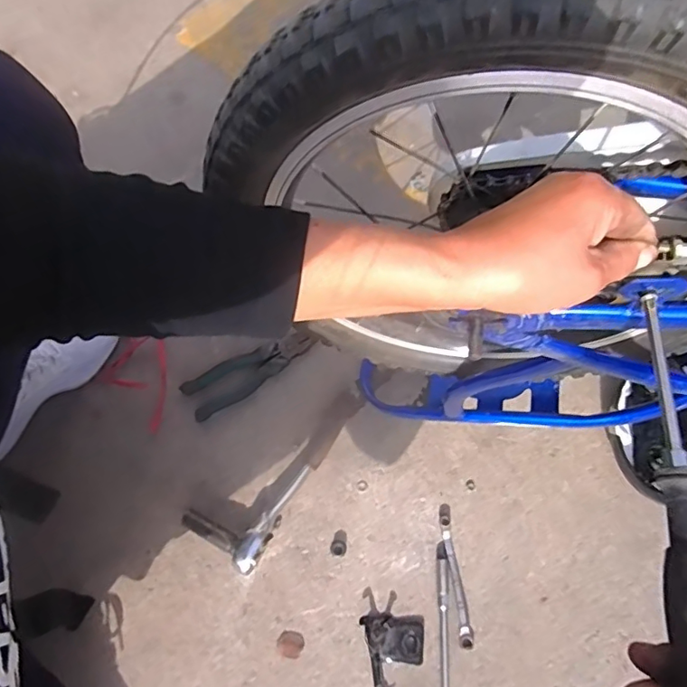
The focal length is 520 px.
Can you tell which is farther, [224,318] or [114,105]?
[114,105]

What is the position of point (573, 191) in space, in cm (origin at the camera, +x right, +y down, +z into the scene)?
(11.5, -7.6, 25.9)

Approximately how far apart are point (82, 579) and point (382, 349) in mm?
436

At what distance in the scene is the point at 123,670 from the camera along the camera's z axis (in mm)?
568

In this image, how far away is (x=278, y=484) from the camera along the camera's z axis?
64.1 cm

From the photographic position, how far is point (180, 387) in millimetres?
668

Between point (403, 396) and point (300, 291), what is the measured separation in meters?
0.43

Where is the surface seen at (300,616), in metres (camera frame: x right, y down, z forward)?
(-0.049, 0.312, 0.591)

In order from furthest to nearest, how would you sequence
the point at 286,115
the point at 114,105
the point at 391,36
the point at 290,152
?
the point at 114,105, the point at 290,152, the point at 286,115, the point at 391,36

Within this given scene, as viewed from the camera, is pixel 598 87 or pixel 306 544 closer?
pixel 598 87

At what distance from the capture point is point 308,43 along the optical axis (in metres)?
0.24

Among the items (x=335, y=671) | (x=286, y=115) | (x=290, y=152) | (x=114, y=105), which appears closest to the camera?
(x=286, y=115)

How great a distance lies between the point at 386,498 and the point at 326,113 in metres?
0.48

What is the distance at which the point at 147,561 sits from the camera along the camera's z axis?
1.987 ft

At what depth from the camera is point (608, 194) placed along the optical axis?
0.846 ft

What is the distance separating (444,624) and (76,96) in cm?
93.5

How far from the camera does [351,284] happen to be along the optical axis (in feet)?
0.88

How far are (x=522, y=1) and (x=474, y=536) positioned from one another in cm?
56.3

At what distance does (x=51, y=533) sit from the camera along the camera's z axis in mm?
604

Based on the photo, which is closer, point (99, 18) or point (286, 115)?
point (286, 115)

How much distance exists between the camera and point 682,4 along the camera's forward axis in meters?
0.20

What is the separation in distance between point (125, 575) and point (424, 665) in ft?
1.16

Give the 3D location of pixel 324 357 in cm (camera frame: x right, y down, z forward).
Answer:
(-2.6, 1.9, 68.5)
